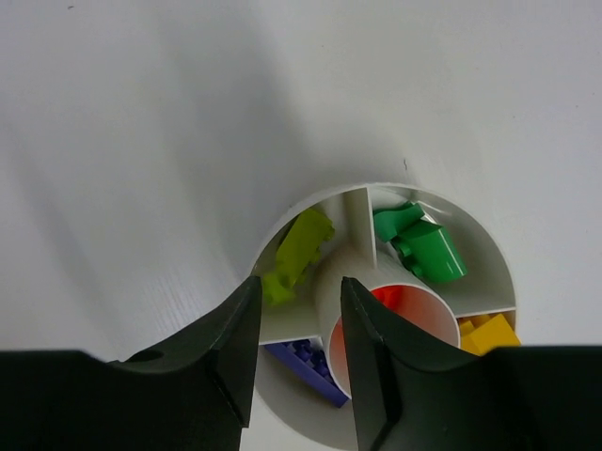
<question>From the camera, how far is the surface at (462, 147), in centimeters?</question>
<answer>27.4 cm</answer>
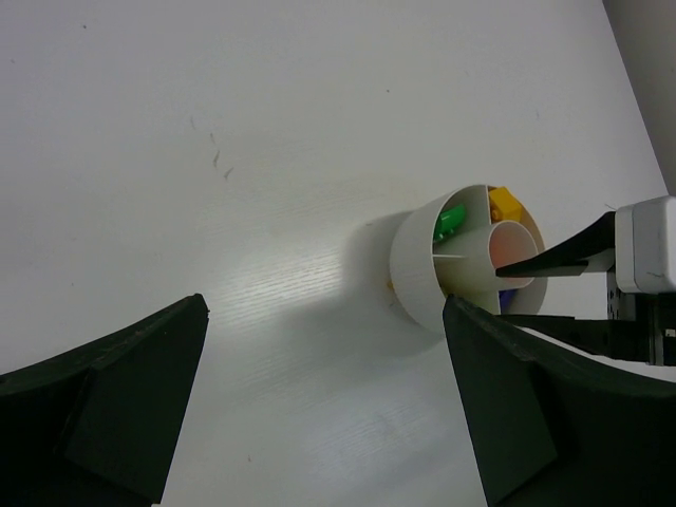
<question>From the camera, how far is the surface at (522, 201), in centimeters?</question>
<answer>55.9 cm</answer>
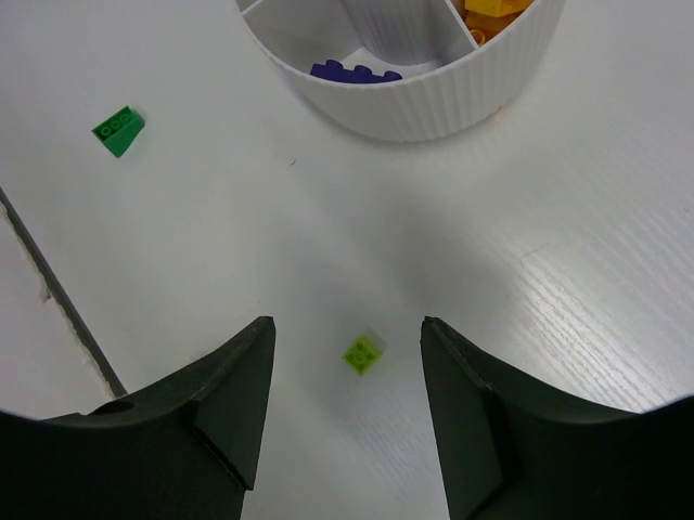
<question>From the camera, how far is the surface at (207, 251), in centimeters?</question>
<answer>29.1 cm</answer>
